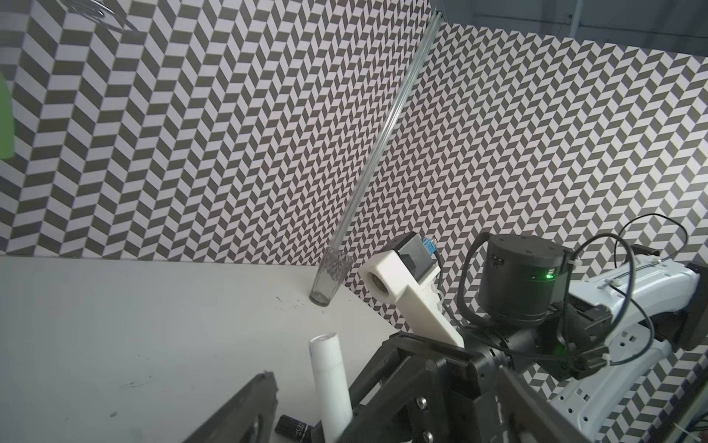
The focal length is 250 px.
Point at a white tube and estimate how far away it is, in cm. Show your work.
Position in the image: (325, 351)
Edge pixels: (316, 390), (347, 385)
Size in the image = √((347 - 316)² + (390 - 385)²) = 31 px
True size ≈ 1.9 cm
Depth = focal length · true size / size in the image = 250 · 1.9 / 31 = 15.3 cm
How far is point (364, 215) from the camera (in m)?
0.941
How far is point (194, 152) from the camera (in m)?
0.500
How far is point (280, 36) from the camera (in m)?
0.526
